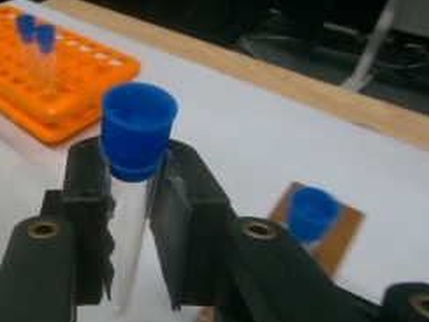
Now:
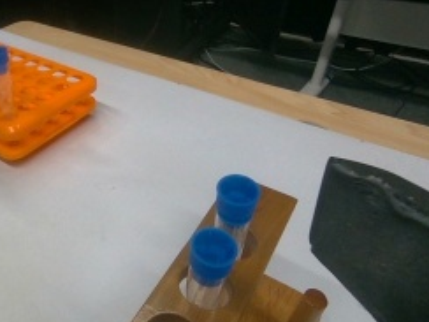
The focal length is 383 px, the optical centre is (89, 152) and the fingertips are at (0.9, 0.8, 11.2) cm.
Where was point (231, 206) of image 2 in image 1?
[305, 222]
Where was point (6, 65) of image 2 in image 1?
[52, 44]
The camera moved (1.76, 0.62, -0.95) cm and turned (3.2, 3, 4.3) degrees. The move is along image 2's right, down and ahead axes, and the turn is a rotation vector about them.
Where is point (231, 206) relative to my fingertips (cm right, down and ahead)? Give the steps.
Match in image 1: (305, 222)
Lens distortion: small
With the camera's turn undone = (305, 222) rotated by (-3.2, -3, -4.3) degrees = (287, 227)
Parallax in x = 287 - 231 = 56 px
Pixels from centre = 287 - 89 = 198 px
Depth = (focal length * move right - pixels from centre * move ahead) / parallax = (383 * 1.76 - 198 * (-0.95)) / 56 = (674.08 - (-188.1)) / 56 = 862.18 / 56 = 15.4 cm
Right of the camera = (x - centre x) * depth / focal length = (231 - 89) * 15.4 / 383 = 5.7 cm
Down from the camera = (y - centre y) * depth / focal length = (206 - 152) * 15.4 / 383 = 2.2 cm
Offset = (right, down, depth) - fingertips = (5.7, 2.2, 15.4) - (0.9, 0.8, 11.2) = (4.8, 1.4, 4.2) cm
Between the fingers? no
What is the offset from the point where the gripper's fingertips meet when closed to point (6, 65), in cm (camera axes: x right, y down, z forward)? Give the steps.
Match in image 1: (52, 44)
Lens distortion: small
With the camera's turn undone = (52, 44) rotated by (-3.2, -3, -4.3) degrees = (25, 70)
Parallax in x = 25 - 6 = 19 px
Pixels from centre = 25 - 89 = -64 px
Depth = (focal length * move right - pixels from centre * move ahead) / parallax = (383 * 1.76 - (-64) * (-0.95)) / 19 = (674.08 - 60.8) / 19 = 613.28 / 19 = 32.3 cm
Right of the camera = (x - centre x) * depth / focal length = (6 - 89) * 32.3 / 383 = -7.0 cm
Down from the camera = (y - centre y) * depth / focal length = (65 - 152) * 32.3 / 383 = -7.3 cm
Offset = (right, down, depth) - fingertips = (-7.0, -7.3, 32.3) - (0.9, 0.8, 11.2) = (-7.9, -8.1, 21.1) cm
Between the fingers? no
